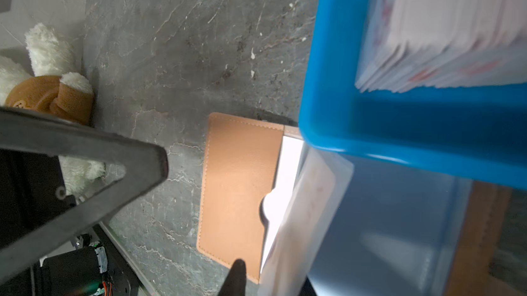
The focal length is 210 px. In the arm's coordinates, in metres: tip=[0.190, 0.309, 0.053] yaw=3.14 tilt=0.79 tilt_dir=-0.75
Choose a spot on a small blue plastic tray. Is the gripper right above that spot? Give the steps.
Small blue plastic tray: at (504, 135)
Spot straight below the gripper: (309, 243)
Gap right in the picture ≈ 0.081 m
Gap up in the picture ≈ 0.056 m
Picture right, in the arm's axes = (cos(yaw), sin(yaw)) = (cos(3.14), sin(3.14)) = (-1.000, 0.002)
Picture up, in the arm's axes = (-sin(yaw), cos(yaw)) = (-0.002, -1.000)
Move = gap right · picture right + gap up · picture up = 0.081 · (-1.000, 0.002) + 0.056 · (-0.002, -1.000) = (-0.081, -0.056) m
Target = tip + move = (0.190, 0.309) + (-0.081, -0.056) = (0.109, 0.253) m
Distance to move = √((-0.081)² + (-0.056)²) = 0.098 m
Lined up (within 0.02 m)? 0.098 ≥ 0.02, so no
